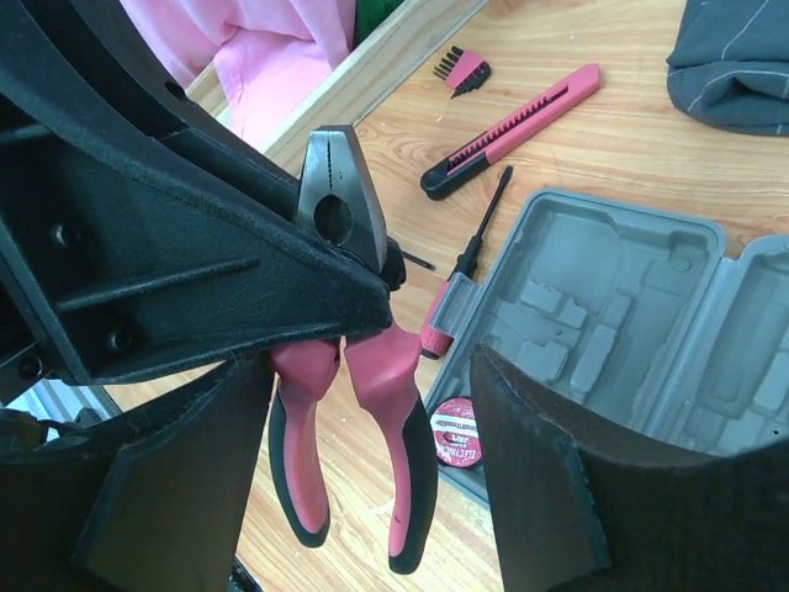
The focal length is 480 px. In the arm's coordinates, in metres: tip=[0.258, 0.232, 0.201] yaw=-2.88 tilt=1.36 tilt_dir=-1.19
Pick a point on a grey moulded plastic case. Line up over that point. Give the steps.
Grey moulded plastic case: pixel (614, 301)
Where the gripper would land: (370, 356)
Gap right in the picture ≈ 0.064 m
Gap up in the picture ≈ 0.076 m
Picture right, in the arm's axes = (cos(yaw), sin(yaw)) = (cos(-2.88), sin(-2.88)) = (-0.966, -0.259)
Picture up, in the arm's axes = (-sin(yaw), cos(yaw)) = (0.259, -0.966)
Move = gap right * picture right + gap up * picture up = 0.064 * (-0.966, -0.259) + 0.076 * (0.259, -0.966) = (-0.042, -0.090) m
Goal = tip + move = (0.258, 0.232) + (-0.042, -0.090) = (0.216, 0.142) m
Distance to move = sqrt((-0.042)^2 + (-0.090)^2) = 0.099 m
Lined up before the move (within 0.02 m)? 0.099 >= 0.02, so no
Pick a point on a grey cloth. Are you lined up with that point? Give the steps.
Grey cloth: pixel (727, 61)
Where the gripper would land: (370, 356)
Gap right in the picture ≈ 0.157 m
Gap up in the picture ≈ 0.205 m
Picture right, in the arm's axes = (cos(yaw), sin(yaw)) = (cos(-2.88), sin(-2.88)) = (-0.966, -0.259)
Picture up, in the arm's axes = (-sin(yaw), cos(yaw)) = (0.259, -0.966)
Move = gap right * picture right + gap up * picture up = 0.157 * (-0.966, -0.259) + 0.205 * (0.259, -0.966) = (-0.099, -0.239) m
Goal = tip + move = (0.258, 0.232) + (-0.099, -0.239) = (0.159, -0.007) m
Distance to move = sqrt((-0.099)^2 + (-0.239)^2) = 0.259 m
Lined up (within 0.02 m)? 0.259 >= 0.02, so no
